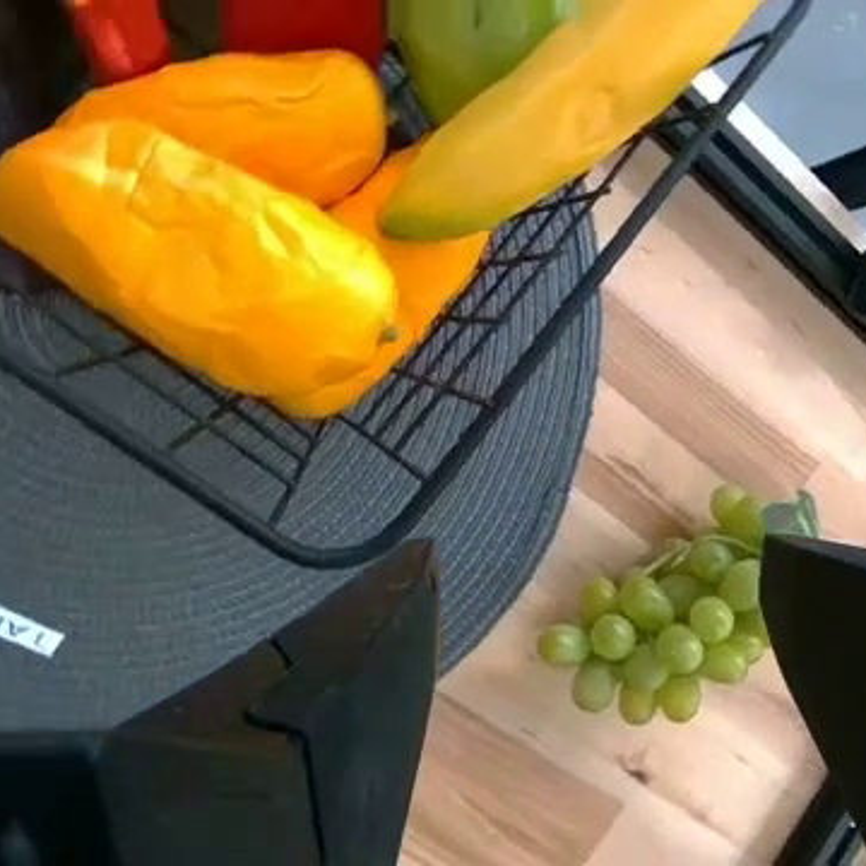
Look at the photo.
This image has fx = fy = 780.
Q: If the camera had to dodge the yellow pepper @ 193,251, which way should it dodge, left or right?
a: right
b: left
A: a: right
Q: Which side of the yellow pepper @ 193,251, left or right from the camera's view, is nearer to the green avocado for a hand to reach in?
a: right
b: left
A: a: right
